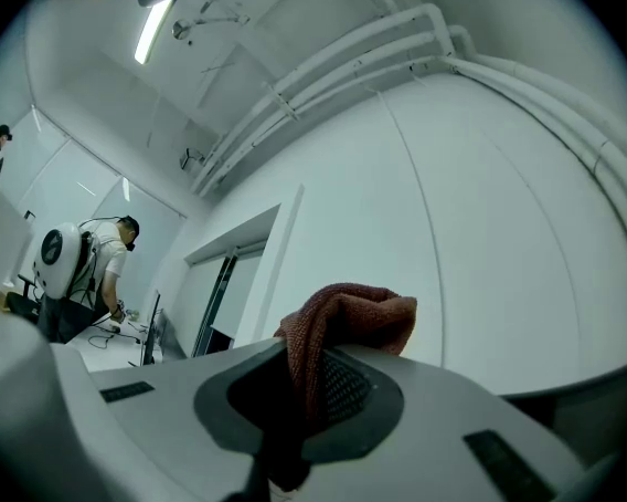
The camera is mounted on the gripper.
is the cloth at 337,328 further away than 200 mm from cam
No
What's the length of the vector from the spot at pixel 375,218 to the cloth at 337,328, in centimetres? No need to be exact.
Just about 40 cm.
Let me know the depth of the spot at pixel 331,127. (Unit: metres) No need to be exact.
Looks like 1.02 m.
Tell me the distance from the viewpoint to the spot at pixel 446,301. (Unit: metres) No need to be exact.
Maybe 0.25 m.
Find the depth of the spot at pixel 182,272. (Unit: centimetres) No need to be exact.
Looks like 199 cm.
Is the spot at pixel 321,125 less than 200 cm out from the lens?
Yes
